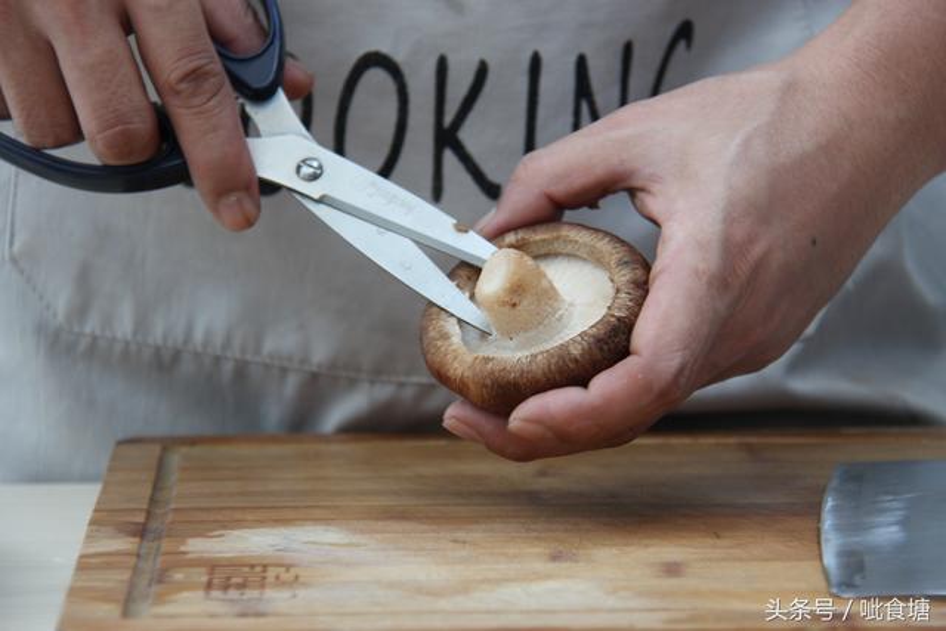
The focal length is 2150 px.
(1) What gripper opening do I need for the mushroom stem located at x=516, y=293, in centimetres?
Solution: 2.0 centimetres
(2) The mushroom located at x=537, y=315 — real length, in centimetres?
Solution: 6.6 centimetres
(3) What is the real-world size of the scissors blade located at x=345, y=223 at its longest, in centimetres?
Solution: 9.5 centimetres
